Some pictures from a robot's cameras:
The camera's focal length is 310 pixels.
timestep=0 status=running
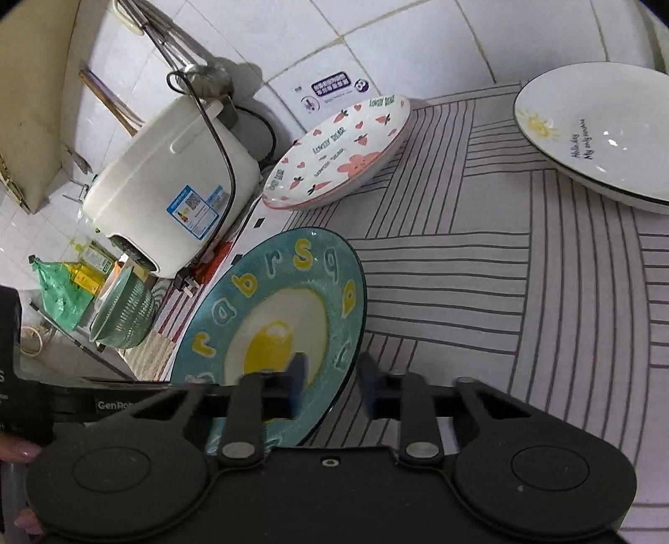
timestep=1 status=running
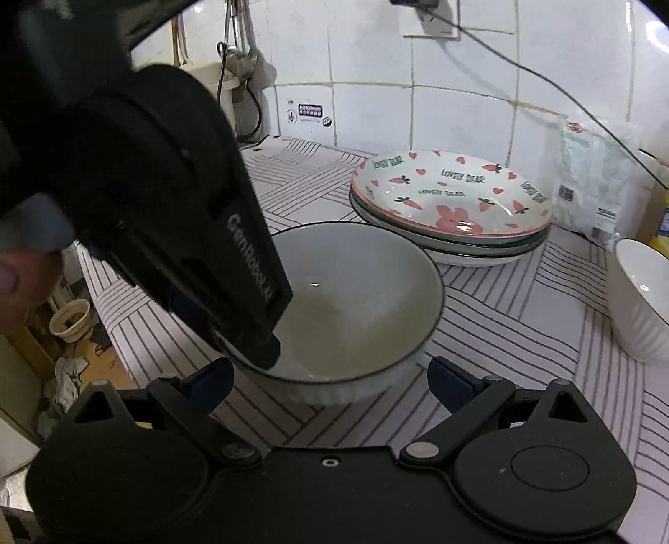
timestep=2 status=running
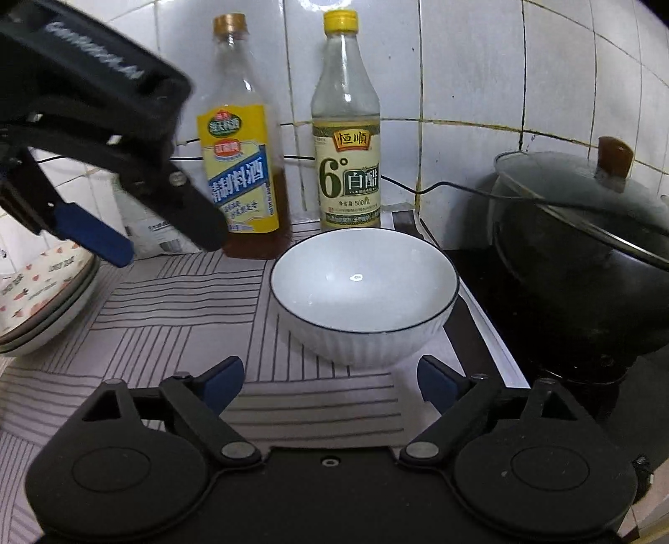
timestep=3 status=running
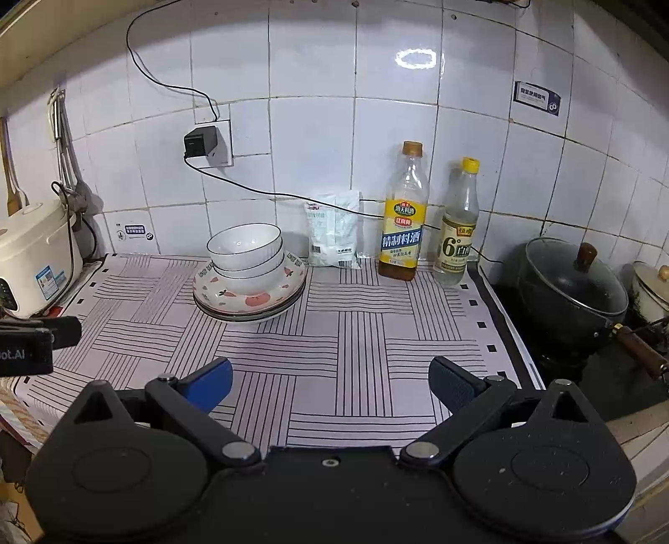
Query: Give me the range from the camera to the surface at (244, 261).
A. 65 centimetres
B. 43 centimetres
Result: B. 43 centimetres
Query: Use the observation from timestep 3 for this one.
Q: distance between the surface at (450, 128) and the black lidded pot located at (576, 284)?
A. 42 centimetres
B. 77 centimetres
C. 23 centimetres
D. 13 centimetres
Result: A. 42 centimetres
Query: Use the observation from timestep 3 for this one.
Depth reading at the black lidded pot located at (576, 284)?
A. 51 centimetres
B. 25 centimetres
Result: A. 51 centimetres
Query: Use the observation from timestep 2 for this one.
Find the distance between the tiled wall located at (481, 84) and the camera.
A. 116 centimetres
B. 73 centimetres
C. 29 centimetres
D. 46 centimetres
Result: C. 29 centimetres
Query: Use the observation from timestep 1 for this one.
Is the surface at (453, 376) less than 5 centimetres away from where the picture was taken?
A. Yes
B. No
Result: B. No
